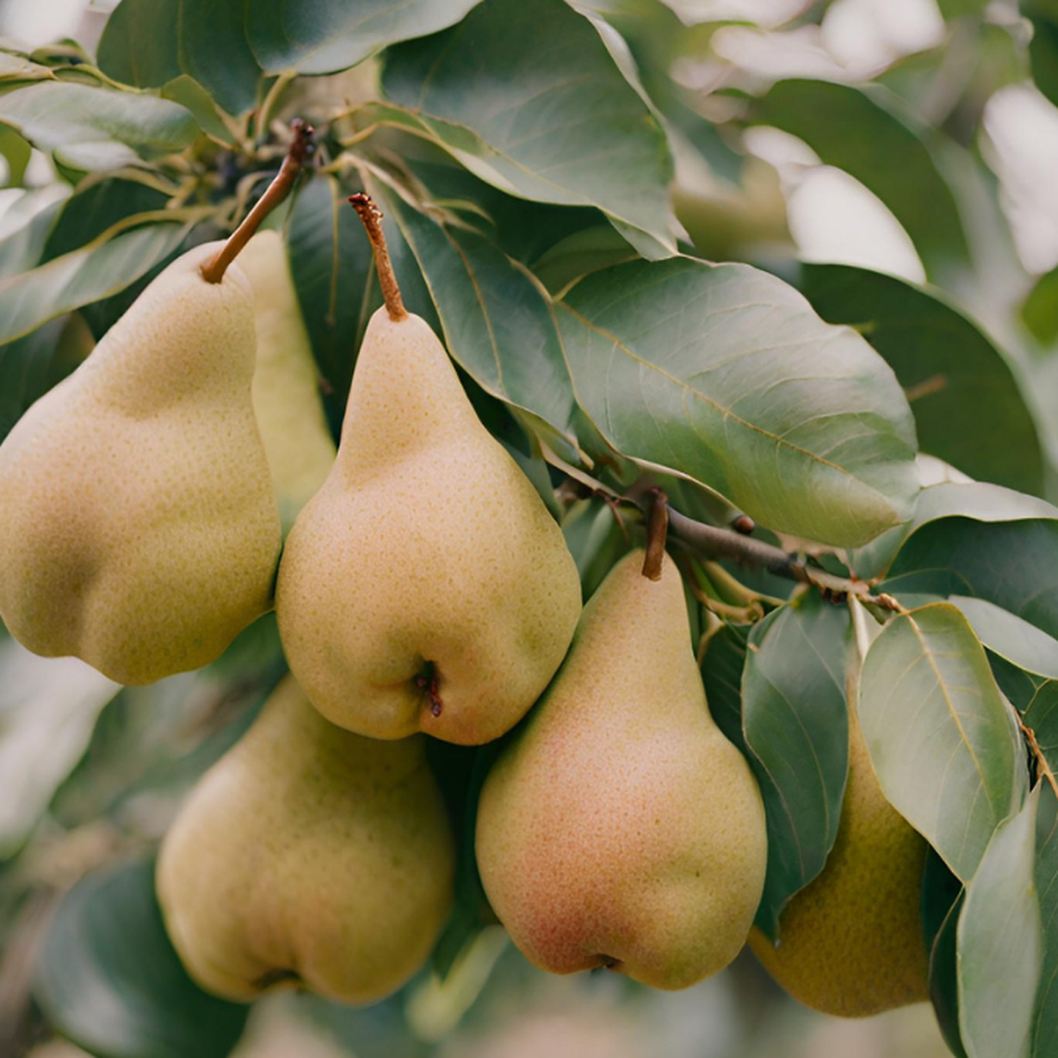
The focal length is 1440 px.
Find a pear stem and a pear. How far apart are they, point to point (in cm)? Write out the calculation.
Pear stem: pixel (265, 202), depth ≈ 30.9 cm
Pear: pixel (424, 556), depth ≈ 29.6 cm
Difference across the image ≈ 8.4 cm
Depth difference = 30.9 - 29.6 = 1.3 cm
Total distance = √(difference across the image² + depth difference²) = √(8.4² + 1.3²) = 8.5 cm
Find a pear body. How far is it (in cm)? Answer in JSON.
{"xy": [138, 490], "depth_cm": 29.9}
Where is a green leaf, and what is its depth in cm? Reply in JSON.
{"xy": [1007, 999], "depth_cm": 27.6}
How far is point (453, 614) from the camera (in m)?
0.295
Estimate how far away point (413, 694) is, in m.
0.311
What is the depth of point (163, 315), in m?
0.318
